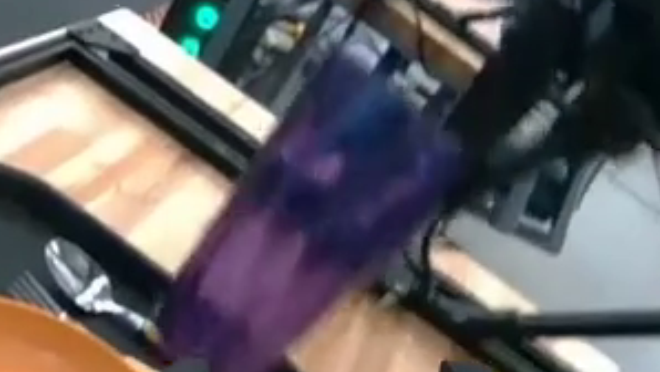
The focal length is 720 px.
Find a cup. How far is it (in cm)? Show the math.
Pixel: (315, 229)
Opposite edges: (240, 182), (374, 274)
Apparent size = √((374 - 240)² + (274 - 182)²) = 163 px
True size ≈ 7.3 cm
Distance from the camera = focal length · true size / apparent size = 720 · 7.3 / 163 = 32.2 cm
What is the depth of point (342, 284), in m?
0.325
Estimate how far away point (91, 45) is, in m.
0.766
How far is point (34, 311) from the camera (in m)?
0.459
